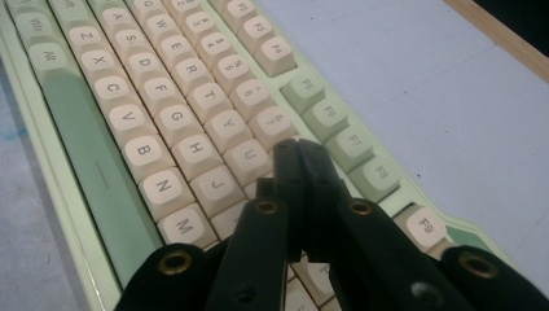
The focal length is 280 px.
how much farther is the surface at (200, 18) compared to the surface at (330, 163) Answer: 6.9 centimeters.
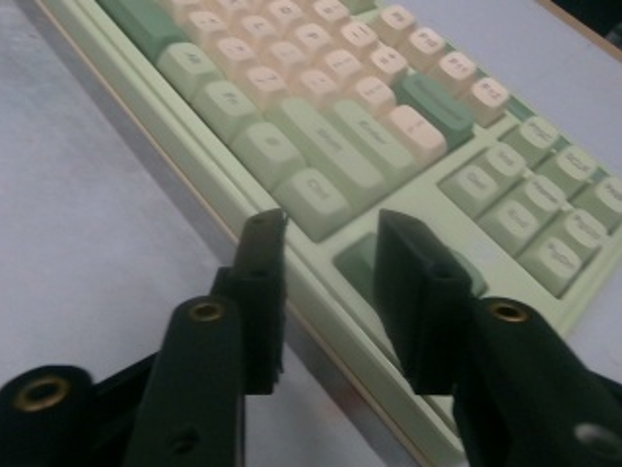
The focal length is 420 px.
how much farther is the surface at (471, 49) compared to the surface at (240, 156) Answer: 14.6 centimeters.
